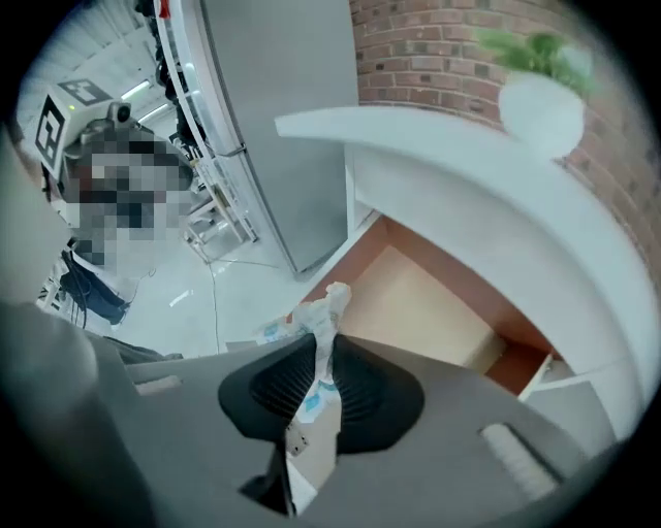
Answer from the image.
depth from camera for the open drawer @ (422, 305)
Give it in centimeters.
22.1

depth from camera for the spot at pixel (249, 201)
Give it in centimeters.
49.5

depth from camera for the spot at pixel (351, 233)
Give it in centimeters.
21.2

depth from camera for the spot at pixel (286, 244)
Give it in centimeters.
69.1

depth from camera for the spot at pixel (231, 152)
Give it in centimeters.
33.6

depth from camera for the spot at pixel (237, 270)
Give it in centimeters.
96.3

